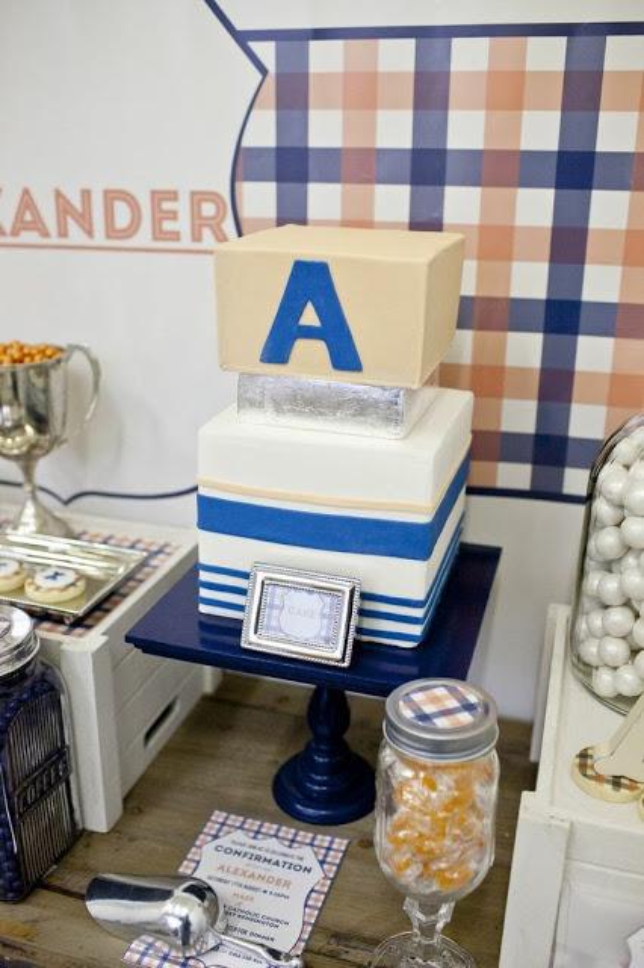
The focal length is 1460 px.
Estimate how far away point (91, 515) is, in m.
1.447
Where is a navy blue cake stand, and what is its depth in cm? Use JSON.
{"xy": [328, 705], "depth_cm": 123.8}
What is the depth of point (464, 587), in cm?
121.2
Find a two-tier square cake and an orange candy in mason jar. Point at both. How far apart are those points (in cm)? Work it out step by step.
Two-tier square cake: pixel (337, 422), depth ≈ 108.6 cm
Orange candy in mason jar: pixel (437, 788), depth ≈ 96.6 cm
Gap across the image ≈ 25.5 cm
Depth gap = 108.6 − 96.6 = 12.0 cm
Distance = √(gap across the image² + depth gap²) = √(25.5² + 12.0²) = 28.2 cm
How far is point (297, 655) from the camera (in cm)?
108.8
